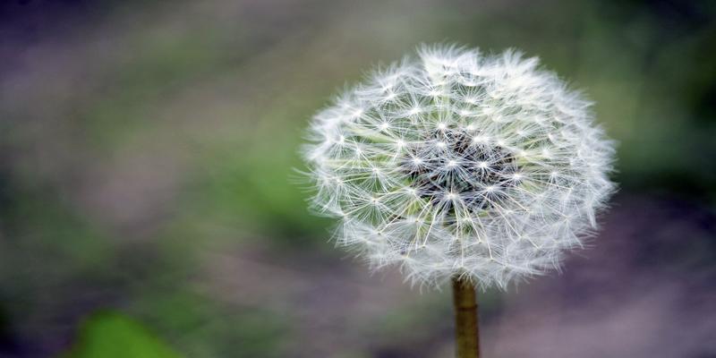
Q1. Tell me if the round white sphere is nearer to the camera than 30 cm.
A1. Yes

Q2. Report the point-to-point distance between point (515, 92) and the round white sphere at pixel (460, 166). Use centimeters.
A2. 1.8 cm

Q3. Estimate the camera's range to point (468, 107). Use centimeters.
A3. 15.0 cm

Q4. what is distance of point (515, 92) to the camera
Use centimeters.
A4. 15.5 cm

Q5. the depth at point (556, 99) in centimeters?
A5. 15.7 cm

Q6. If I'm looking through this camera, how far away is point (461, 283) in centimeters?
A6. 14.4 cm

